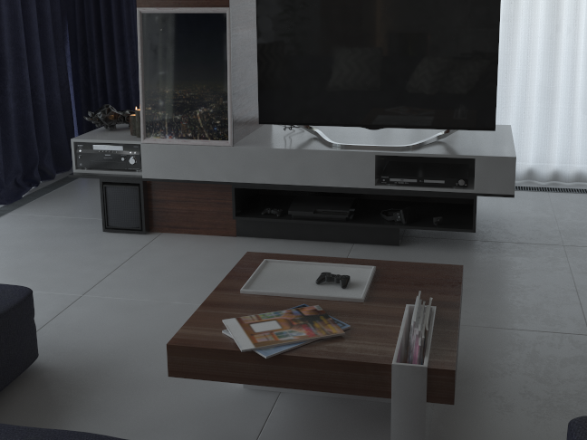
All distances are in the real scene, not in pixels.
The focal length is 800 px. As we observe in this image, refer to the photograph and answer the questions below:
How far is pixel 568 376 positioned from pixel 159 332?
152 centimetres

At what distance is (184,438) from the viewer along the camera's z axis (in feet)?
8.07

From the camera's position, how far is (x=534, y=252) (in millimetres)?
3992

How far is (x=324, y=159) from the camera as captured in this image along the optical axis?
13.1 ft

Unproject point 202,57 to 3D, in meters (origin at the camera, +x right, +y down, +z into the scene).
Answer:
(-0.46, -0.83, 4.03)

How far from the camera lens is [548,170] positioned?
5249 mm

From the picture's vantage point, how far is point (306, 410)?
2.60 metres

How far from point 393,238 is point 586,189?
5.68ft

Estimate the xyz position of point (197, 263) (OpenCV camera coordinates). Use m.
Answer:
(-0.47, 0.21, 3.91)

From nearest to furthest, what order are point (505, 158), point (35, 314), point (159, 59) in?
point (35, 314) → point (505, 158) → point (159, 59)

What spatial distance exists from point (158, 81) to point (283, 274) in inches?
68.8

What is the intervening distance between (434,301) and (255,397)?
2.19 feet

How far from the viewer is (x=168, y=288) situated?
142 inches

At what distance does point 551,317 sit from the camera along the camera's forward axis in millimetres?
3243

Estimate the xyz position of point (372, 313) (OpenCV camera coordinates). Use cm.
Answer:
(24, 28, 247)

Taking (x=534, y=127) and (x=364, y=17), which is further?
(x=534, y=127)

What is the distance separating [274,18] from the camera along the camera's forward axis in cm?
406

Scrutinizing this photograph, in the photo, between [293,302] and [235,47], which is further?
[235,47]

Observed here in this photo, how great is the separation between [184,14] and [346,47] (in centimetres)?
84

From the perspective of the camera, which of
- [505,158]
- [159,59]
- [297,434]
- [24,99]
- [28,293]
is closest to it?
[297,434]

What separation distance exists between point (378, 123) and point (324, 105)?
29 centimetres

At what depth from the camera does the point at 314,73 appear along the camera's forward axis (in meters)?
4.09

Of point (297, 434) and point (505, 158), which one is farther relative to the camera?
point (505, 158)
